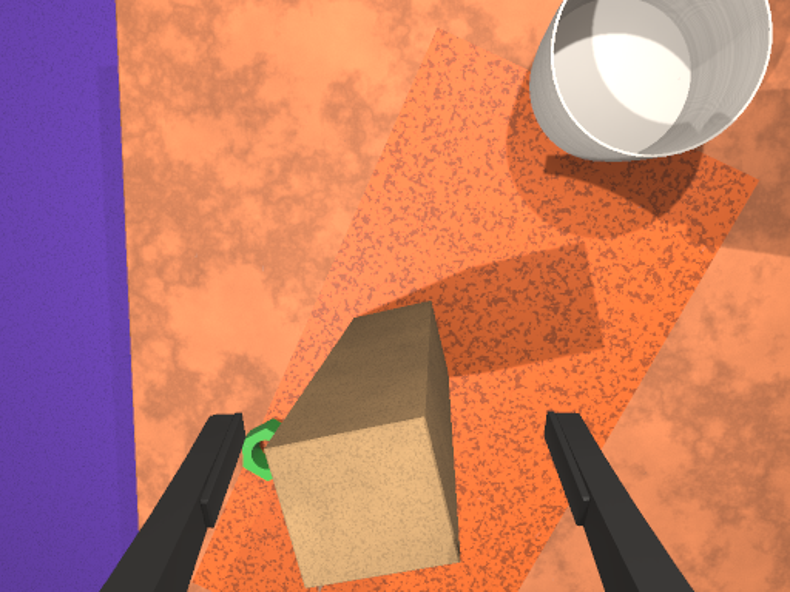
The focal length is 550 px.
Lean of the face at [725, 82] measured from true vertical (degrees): 2°
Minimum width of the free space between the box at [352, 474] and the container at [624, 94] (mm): 140 millimetres
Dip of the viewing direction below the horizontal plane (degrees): 79°
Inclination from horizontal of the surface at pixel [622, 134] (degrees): 0°
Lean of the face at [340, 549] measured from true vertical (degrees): 90°
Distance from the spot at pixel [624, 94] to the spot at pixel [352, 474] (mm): 319 millimetres
